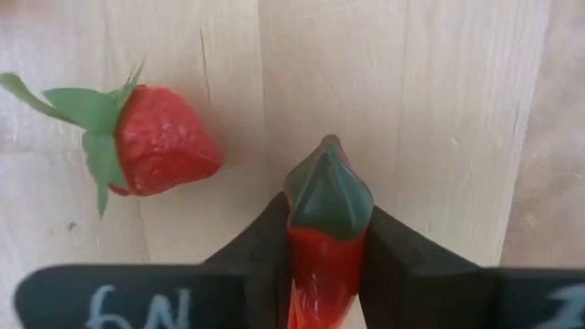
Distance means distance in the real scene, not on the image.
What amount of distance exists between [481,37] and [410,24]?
23mm

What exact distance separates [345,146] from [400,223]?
0.101 ft

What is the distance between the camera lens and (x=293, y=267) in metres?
0.079

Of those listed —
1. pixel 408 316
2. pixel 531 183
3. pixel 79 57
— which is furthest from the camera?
pixel 531 183

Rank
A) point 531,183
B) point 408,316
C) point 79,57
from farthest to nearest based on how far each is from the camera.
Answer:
point 531,183 > point 79,57 > point 408,316

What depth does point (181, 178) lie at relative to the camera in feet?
0.266

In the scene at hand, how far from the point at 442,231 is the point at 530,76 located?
60 mm

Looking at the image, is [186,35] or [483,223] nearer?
[186,35]

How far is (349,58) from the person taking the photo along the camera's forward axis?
90 millimetres

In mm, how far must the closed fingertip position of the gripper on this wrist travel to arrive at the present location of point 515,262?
81

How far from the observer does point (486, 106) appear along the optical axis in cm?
9.7

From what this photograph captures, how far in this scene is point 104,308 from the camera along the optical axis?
34mm

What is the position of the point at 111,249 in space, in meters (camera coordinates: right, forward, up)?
(-0.063, 0.103, -0.030)

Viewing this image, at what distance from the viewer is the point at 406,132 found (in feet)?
0.320

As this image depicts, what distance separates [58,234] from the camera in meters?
0.100

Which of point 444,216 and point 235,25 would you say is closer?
point 235,25

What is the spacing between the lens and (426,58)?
0.299 ft

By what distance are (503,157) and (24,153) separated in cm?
15.9

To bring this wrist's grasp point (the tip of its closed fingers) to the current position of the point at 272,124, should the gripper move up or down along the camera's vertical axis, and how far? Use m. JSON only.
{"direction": "up", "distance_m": 0.031}

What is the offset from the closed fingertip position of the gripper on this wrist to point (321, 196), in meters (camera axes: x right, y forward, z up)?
(-0.003, -0.035, 0.011)

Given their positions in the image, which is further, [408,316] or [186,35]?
[186,35]

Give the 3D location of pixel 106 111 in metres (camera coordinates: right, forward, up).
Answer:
(-0.045, 0.072, 0.013)

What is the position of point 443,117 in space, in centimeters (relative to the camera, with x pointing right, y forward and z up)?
(5.0, 9.7, 1.6)

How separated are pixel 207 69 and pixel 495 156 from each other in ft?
0.331

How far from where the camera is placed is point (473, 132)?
0.325 feet

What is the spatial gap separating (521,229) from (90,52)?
15.9 centimetres

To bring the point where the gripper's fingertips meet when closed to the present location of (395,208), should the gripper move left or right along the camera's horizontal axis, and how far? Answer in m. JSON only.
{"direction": "right", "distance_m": 0.027}
